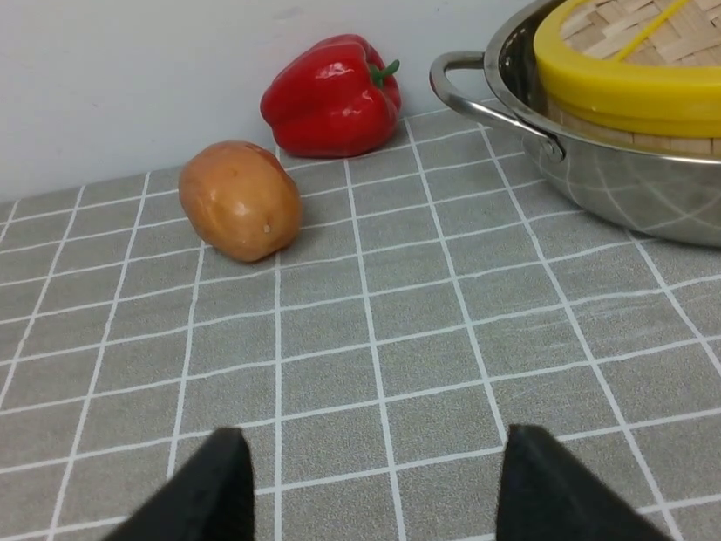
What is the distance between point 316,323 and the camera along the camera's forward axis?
0.387 meters

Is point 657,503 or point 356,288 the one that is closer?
point 657,503

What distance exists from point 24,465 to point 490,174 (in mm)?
296

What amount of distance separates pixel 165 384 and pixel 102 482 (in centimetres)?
5.7

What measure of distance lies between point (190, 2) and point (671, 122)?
0.305m

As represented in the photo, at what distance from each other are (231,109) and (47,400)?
0.807 ft

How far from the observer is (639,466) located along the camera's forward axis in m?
0.292

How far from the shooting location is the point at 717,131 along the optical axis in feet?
1.092

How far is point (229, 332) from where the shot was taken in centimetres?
39.3

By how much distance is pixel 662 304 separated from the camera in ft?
1.178

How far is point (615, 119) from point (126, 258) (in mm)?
281

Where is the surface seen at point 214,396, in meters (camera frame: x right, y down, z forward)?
(-0.066, 0.058, 0.358)

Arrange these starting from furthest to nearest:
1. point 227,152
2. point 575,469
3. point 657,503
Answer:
point 227,152 > point 657,503 > point 575,469

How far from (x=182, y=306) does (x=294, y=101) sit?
0.521ft

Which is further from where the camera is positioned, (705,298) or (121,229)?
(121,229)

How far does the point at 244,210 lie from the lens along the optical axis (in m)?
0.413

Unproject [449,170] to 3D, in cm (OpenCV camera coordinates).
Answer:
(5.5, -6.1, 48.4)

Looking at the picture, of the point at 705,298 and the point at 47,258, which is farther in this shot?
the point at 47,258

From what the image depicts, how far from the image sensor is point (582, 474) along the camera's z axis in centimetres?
9.9

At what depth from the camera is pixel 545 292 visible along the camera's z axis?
0.379 meters

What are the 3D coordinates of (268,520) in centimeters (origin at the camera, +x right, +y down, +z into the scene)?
(-3.5, 9.5, 29.8)

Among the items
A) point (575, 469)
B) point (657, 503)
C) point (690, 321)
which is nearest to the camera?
point (575, 469)

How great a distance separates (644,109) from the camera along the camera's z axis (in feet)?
1.131
